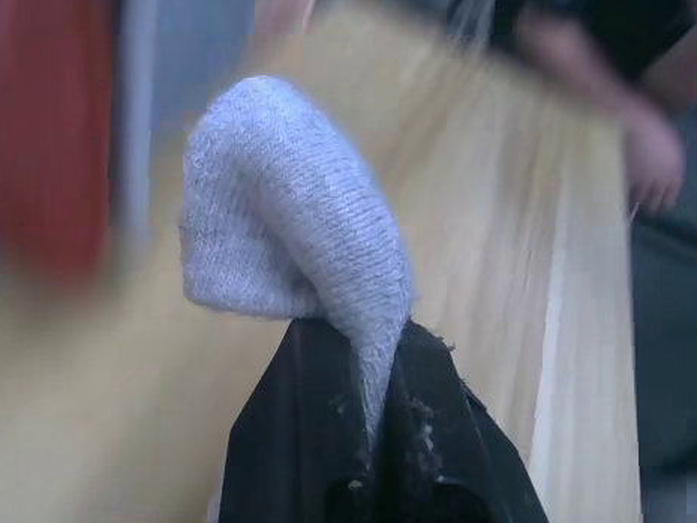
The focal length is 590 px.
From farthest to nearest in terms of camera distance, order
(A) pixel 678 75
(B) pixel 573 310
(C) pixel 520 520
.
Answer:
(A) pixel 678 75, (B) pixel 573 310, (C) pixel 520 520

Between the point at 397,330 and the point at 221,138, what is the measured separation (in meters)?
0.04

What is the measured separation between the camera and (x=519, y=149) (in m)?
0.45

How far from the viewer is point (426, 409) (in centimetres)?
6.7

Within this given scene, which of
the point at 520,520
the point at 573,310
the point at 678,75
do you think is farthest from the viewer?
the point at 678,75

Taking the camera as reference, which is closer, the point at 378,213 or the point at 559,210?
the point at 378,213

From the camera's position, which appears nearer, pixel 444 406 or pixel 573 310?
pixel 444 406

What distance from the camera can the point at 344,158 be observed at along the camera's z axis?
0.261 feet

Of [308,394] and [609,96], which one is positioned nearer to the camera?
[308,394]

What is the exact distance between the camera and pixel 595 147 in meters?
0.49

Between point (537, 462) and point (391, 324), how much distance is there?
211 mm

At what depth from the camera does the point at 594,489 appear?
25.4 centimetres

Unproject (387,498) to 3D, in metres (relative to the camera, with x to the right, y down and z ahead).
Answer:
(0.004, 0.027, 0.066)

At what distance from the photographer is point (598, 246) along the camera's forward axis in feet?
1.26

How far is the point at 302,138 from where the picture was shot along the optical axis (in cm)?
7.8

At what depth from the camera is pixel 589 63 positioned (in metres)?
0.92

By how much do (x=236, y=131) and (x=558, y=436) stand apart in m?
0.24

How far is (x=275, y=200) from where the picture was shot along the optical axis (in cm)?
7.7

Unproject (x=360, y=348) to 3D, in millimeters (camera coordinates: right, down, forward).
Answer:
(1, 11, 74)

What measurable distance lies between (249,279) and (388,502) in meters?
0.04

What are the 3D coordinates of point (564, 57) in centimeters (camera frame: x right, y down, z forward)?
(32.4, -30.6, 93.1)

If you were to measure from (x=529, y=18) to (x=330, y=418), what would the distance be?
3.391ft

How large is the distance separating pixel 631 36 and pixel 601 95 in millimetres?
88
